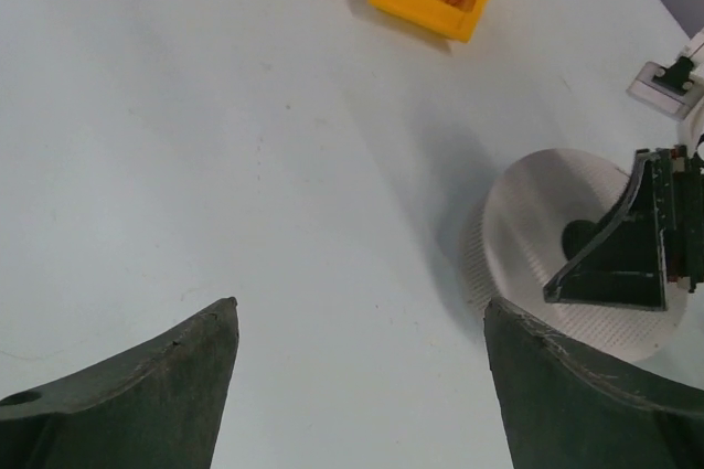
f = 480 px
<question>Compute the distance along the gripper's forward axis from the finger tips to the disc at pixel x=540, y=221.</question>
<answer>204 mm</answer>
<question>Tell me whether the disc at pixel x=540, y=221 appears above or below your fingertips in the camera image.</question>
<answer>above</answer>
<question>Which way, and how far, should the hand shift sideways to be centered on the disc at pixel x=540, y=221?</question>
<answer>154 mm right</answer>
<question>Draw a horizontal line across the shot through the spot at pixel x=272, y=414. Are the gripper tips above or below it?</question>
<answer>above</answer>
